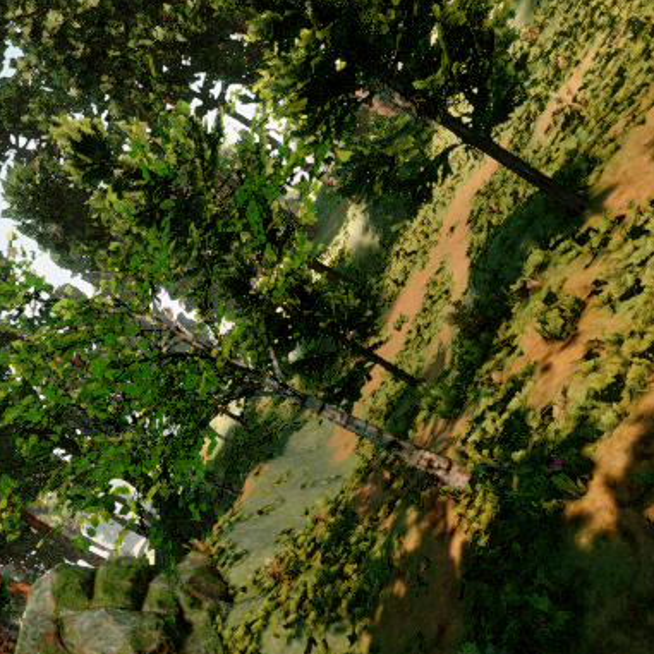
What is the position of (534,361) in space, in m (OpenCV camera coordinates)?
(2.73, 0.53, 7.66)

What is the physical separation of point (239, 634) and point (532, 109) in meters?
16.8

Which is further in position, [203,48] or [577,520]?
[203,48]

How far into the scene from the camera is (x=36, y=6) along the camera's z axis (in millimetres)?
33620

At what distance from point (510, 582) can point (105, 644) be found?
353 inches

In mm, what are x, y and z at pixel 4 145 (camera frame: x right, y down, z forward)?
(-28528, -15655, 48454)

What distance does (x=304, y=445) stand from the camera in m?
22.0

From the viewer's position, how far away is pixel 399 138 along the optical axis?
27.8 feet

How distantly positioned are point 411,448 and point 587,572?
3.61 metres

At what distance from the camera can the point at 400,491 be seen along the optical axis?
10.6m

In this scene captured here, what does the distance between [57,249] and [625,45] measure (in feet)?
153

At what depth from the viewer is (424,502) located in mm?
9273

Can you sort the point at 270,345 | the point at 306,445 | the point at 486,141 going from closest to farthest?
the point at 270,345 < the point at 486,141 < the point at 306,445

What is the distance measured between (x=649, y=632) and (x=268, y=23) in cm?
792

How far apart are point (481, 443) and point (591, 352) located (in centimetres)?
224

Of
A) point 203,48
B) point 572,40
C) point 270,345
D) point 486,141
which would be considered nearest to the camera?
point 270,345

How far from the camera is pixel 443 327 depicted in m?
18.1

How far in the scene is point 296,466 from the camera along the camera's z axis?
20210 millimetres

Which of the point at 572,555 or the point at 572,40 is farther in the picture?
the point at 572,40

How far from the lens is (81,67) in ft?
114

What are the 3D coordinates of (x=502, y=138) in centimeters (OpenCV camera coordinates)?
(623, -663, 2206)

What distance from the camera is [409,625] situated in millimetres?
7903

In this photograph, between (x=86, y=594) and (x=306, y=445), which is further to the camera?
(x=306, y=445)
